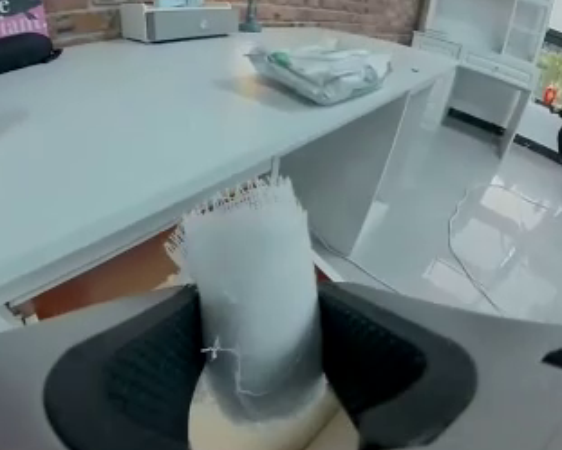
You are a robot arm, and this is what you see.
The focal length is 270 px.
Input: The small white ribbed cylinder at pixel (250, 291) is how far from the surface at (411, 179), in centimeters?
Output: 167.2
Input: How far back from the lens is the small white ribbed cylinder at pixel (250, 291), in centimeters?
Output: 8.2
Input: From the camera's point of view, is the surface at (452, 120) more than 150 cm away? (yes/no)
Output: Yes
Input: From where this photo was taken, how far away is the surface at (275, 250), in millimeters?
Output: 81
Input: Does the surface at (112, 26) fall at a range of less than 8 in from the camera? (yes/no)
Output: No
